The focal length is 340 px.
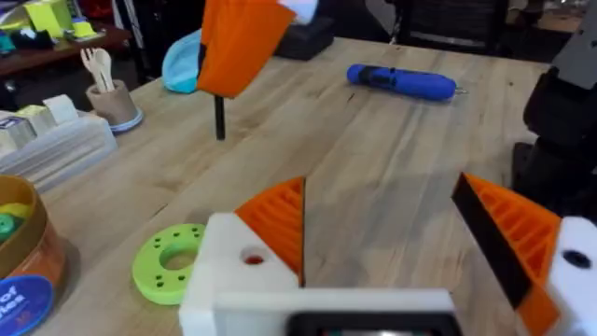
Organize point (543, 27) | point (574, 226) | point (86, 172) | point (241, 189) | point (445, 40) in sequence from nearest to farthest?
point (574, 226) < point (241, 189) < point (86, 172) < point (543, 27) < point (445, 40)

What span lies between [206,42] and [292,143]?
366 mm

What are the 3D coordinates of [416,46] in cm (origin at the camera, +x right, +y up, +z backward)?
(61.1, 63.4, -172.2)

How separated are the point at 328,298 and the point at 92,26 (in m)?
1.710

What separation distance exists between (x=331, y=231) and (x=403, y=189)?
4.70 inches

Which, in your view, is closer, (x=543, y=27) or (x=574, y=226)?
(x=574, y=226)

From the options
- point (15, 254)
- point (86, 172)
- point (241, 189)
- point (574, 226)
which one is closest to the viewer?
point (574, 226)

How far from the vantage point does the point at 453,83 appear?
60.6cm

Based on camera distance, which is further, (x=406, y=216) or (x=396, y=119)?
(x=396, y=119)

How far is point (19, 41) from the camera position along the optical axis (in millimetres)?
1260

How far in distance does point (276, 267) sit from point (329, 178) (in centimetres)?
34.0

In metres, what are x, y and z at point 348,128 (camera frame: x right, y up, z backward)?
(0.087, 0.071, -0.563)

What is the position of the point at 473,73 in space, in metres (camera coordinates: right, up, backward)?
(0.381, 0.211, -0.729)

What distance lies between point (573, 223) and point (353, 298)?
0.404 ft

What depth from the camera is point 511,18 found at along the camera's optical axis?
1481mm

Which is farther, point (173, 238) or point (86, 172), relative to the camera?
point (86, 172)

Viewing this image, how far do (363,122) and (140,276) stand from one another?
408mm

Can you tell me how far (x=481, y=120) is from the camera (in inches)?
22.52

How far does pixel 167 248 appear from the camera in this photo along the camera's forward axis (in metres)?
0.348

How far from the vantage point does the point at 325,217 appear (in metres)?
0.402

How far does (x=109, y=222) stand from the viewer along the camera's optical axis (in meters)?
0.402

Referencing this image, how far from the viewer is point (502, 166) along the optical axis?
1.546 feet

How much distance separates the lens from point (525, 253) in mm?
149
